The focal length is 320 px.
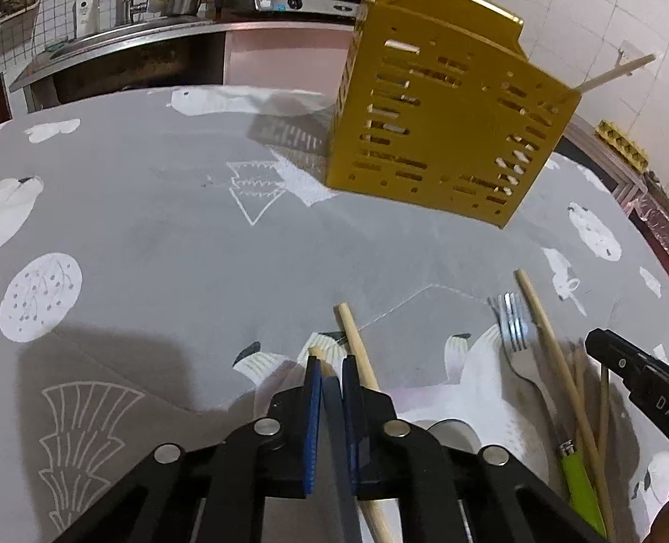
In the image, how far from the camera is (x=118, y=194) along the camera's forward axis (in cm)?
17.2

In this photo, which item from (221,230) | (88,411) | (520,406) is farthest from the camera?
(221,230)

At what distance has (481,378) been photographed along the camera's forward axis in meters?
0.144

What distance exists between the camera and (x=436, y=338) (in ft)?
0.508

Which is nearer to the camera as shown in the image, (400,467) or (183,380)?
(400,467)

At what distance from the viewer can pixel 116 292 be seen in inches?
5.19

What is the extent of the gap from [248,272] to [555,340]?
0.625 feet

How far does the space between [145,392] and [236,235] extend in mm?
95

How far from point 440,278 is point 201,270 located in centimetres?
13.2

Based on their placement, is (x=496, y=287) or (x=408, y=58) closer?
(x=408, y=58)

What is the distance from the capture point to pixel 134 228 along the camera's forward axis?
15.8 centimetres

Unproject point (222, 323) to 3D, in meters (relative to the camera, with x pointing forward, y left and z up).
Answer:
(0.137, 0.050, -0.023)

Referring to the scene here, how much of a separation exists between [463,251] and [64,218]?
266 millimetres

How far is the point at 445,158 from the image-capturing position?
196mm

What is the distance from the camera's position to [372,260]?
18.0cm

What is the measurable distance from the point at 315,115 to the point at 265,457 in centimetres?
28.5

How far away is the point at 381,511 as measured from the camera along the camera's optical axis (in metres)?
0.096

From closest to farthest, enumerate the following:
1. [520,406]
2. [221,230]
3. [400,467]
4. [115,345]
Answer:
[400,467], [115,345], [520,406], [221,230]

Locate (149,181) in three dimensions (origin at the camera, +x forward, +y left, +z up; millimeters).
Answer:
(184, 123, 62)

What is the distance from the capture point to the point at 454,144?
18.8 cm

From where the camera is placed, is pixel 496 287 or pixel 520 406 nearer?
pixel 520 406

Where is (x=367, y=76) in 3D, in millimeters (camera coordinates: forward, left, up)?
(157, -19, 110)

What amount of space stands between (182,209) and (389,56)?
0.147 m
